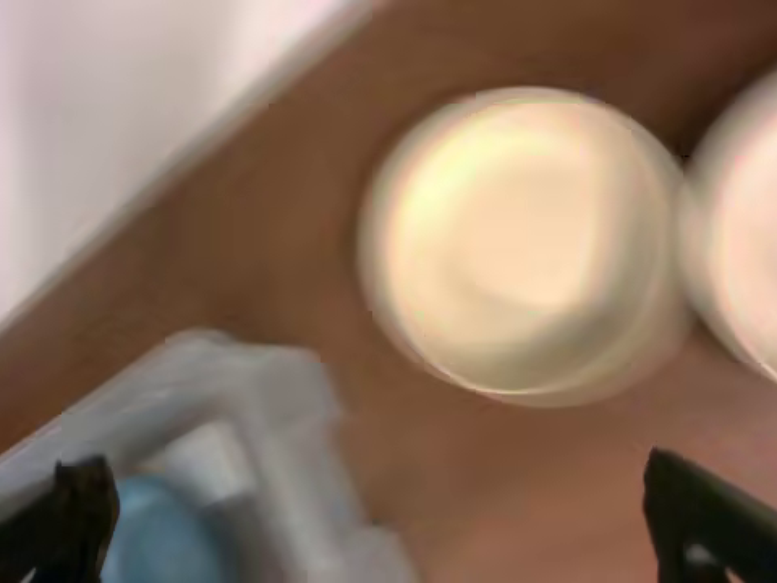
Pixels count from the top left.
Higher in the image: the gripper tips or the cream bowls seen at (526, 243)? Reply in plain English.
The cream bowls seen at (526, 243) is higher in the image.

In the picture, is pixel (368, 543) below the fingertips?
Yes.

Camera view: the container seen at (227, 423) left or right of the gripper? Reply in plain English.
Left.

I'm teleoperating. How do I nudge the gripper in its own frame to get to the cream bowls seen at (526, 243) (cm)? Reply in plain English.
Go 11.8 cm to the right, 6.2 cm down and 30.3 cm forward.

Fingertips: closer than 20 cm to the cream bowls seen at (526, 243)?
no

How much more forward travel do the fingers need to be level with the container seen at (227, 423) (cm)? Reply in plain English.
33.9 cm or so.

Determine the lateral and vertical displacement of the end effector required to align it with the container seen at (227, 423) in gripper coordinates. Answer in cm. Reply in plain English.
Aligning the claw with the container seen at (227, 423) in the gripper's own frame takes 13.9 cm to the left and 26.0 cm down.

